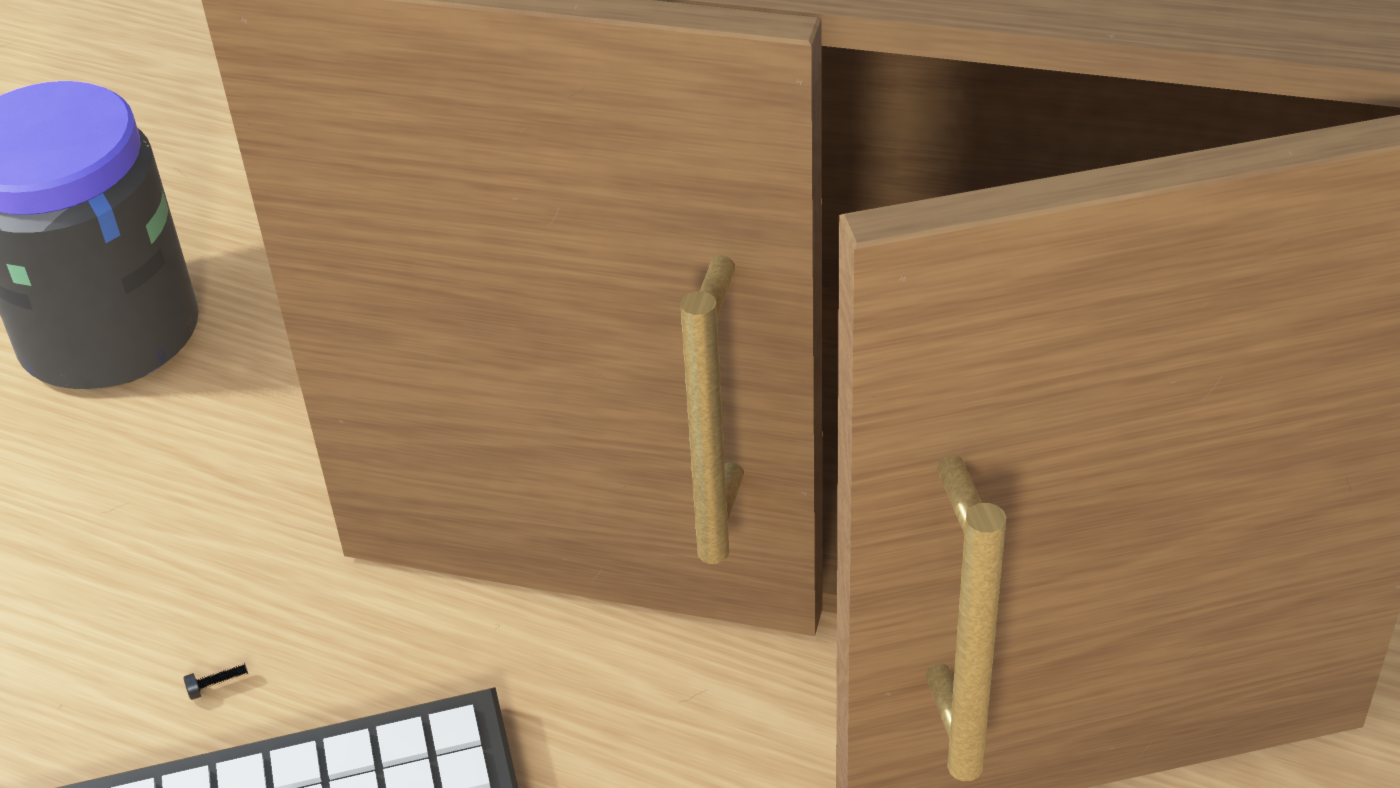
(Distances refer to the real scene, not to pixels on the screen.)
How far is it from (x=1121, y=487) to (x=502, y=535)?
10.29 inches

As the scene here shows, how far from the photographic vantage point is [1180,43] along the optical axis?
55.3cm

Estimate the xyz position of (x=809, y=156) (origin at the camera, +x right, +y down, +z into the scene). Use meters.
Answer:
(0.033, -0.071, 0.590)

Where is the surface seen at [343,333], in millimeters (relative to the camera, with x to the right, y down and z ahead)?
(-125, -21, 695)

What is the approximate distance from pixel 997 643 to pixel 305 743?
252 millimetres

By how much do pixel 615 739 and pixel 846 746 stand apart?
10.8cm

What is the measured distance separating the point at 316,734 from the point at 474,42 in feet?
0.873

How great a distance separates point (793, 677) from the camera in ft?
2.418

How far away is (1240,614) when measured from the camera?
0.642 metres

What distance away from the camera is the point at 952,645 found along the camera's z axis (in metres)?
0.619

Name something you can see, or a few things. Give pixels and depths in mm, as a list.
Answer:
- jar [86, 240]: 807 mm

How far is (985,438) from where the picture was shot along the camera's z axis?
0.557m

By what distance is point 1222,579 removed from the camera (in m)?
0.627

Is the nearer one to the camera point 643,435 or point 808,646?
point 643,435

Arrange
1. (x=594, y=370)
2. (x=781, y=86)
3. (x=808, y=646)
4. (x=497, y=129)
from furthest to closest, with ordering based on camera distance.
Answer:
(x=808, y=646) > (x=594, y=370) > (x=497, y=129) > (x=781, y=86)

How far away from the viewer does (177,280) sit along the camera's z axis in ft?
2.824

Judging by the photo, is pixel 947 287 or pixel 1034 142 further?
pixel 1034 142

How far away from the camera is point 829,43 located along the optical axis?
0.578 metres
